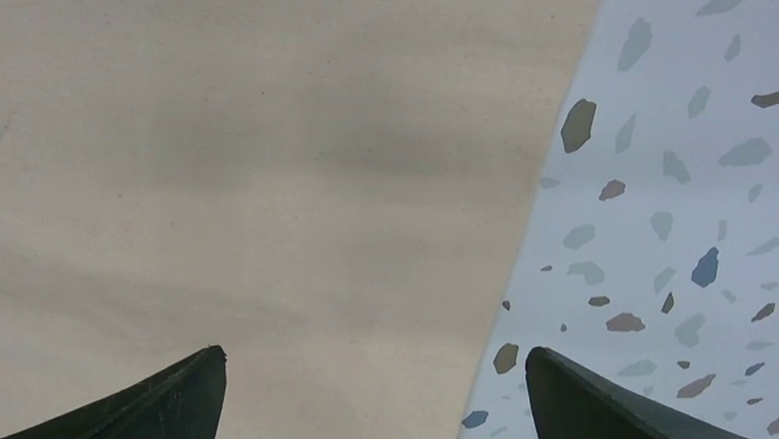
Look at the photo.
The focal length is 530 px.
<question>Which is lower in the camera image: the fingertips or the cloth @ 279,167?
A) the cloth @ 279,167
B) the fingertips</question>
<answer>B</answer>
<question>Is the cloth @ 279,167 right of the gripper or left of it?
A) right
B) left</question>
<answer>B</answer>
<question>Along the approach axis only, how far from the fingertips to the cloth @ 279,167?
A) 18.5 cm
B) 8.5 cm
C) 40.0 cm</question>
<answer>B</answer>
